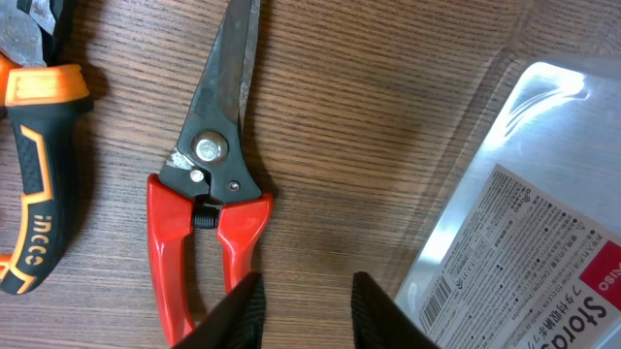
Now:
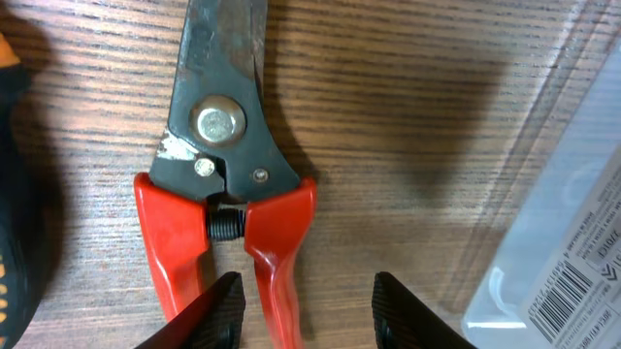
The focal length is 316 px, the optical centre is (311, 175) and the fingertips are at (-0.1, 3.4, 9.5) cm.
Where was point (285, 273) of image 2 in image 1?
[243, 258]
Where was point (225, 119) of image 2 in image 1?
[214, 147]
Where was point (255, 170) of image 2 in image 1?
[231, 182]
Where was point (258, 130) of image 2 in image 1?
[236, 156]
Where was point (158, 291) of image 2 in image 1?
[150, 261]
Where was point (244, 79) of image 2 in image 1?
[230, 123]
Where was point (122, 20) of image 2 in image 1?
[158, 74]
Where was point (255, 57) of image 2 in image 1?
[239, 110]
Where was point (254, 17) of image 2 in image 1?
[241, 86]
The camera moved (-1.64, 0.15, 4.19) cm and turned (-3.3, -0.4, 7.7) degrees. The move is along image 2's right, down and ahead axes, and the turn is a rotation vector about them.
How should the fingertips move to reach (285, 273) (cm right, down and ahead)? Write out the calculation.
Same point in image 1: (243, 258)
Lens distortion: small
Without the rotation = (243, 258) rotated by (3.3, 0.4, -7.7) degrees = (257, 247)
Disparity in x = 257 - 285 = -28 px
Pixels from centre = 257 - 311 = -54 px
Depth = (focal length * move right - pixels from centre * move ahead) / disparity = (316 * (-1.64) - (-54) * 4.19) / (-28) = (-518.24 - (-226.26)) / (-28) = -291.98 / (-28) = 10.4 cm
Right of the camera = (x - centre x) * depth / focal length = (285 - 311) * 10.4 / 316 = -0.9 cm
Down from the camera = (y - centre y) * depth / focal length = (273 - 175) * 10.4 / 316 = 3.2 cm
Offset = (right, down, depth) - fingertips = (-0.9, 3.2, 10.4) - (-0.1, 3.4, 9.5) = (-0.8, -0.2, 0.9) cm
Between the fingers? maybe
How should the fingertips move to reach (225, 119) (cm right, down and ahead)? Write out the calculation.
Same point in image 1: (214, 147)
Lens distortion: small
Without the rotation = (214, 147) rotated by (3.3, 0.4, -7.7) degrees = (212, 142)
Disparity in y = 142 - 119 = 23 px
Pixels from centre = 142 - 175 = -33 px
Depth = (focal length * move down - pixels from centre * move ahead) / disparity = (316 * 0.15 - (-33) * 4.19) / 23 = (47.4 - (-138.27)) / 23 = 185.67 / 23 = 8.1 cm
Right of the camera = (x - centre x) * depth / focal length = (225 - 311) * 8.1 / 316 = -2.2 cm
Down from the camera = (y - centre y) * depth / focal length = (119 - 175) * 8.1 / 316 = -1.4 cm
Offset = (right, down, depth) - fingertips = (-2.2, -1.4, 8.1) - (-0.1, 3.4, 9.5) = (-2.1, -4.8, -1.4) cm
Between the fingers? no
